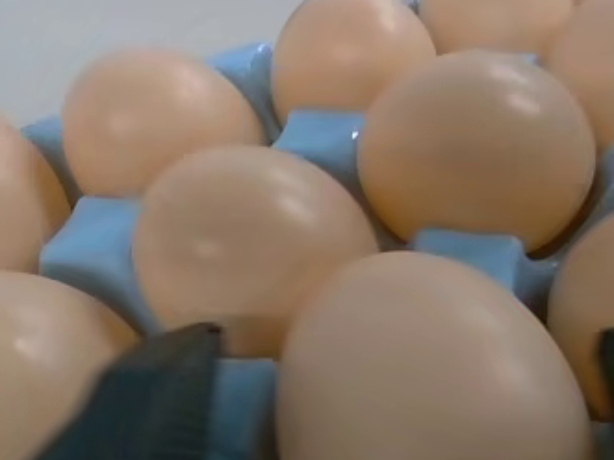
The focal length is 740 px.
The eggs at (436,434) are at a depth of 8 centimeters.
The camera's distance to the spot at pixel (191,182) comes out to 11 centimeters.
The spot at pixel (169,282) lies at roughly 11 centimeters from the camera.
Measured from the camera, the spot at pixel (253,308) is 11 centimeters away.
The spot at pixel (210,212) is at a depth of 11 centimeters.
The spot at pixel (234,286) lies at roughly 11 centimeters from the camera.
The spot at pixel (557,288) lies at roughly 11 centimeters from the camera.
